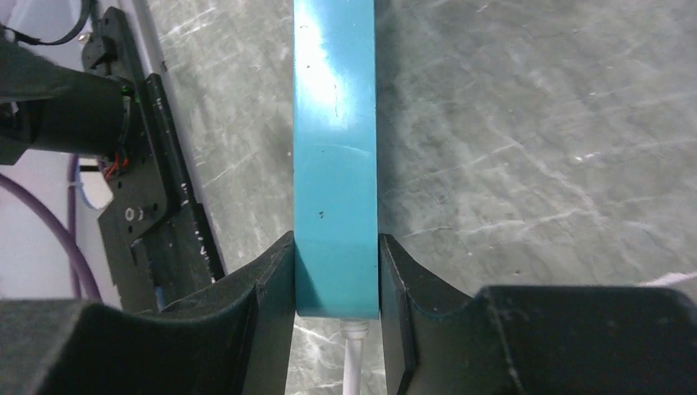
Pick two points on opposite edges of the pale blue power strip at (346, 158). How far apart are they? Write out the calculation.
Actual size ≈ 2.9 cm
Edge pixels: (294, 159), (375, 158)
Size in the image = √((375 − 294)² + (159 − 158)²) = 81 px
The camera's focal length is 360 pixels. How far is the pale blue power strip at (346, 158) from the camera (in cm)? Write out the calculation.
Distance from the camera = focal length × actual size ÷ size in the image = 360 × 2.9 ÷ 81 = 12.9 cm
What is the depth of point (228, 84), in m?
0.238
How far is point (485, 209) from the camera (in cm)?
15.0
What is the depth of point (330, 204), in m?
0.128
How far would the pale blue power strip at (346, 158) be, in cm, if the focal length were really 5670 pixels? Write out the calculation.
Distance from the camera = focal length × actual size ÷ size in the image = 5670 × 2.9 ÷ 81 = 203.0 cm
